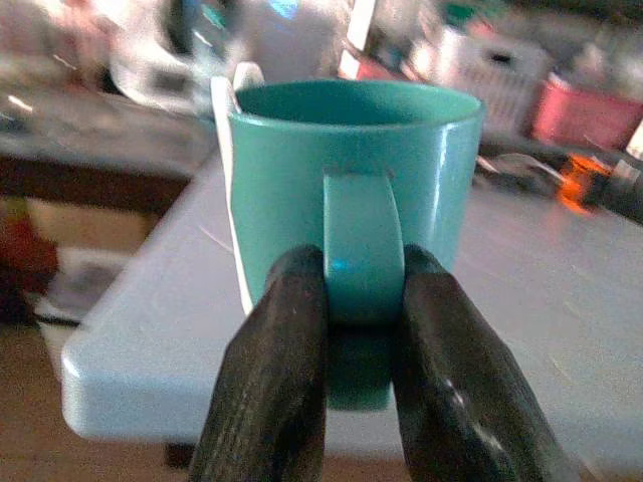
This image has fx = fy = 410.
[request] How far is the surface at (524, 313) from the teal mug seen at (352, 191), in centimeters? Number only.
[reply] 31
[request] What distance separates the surface at (199, 295) from the surface at (206, 256), in centimeters? Number only.
[reply] 6
[request] the surface at (524, 313) vs the teal mug seen at (352, 191), which is further away
[reply] surface at (524, 313)
[request] How far away from the viewer does the surface at (50, 55) sit, in centimeters? Number only.
[reply] 108
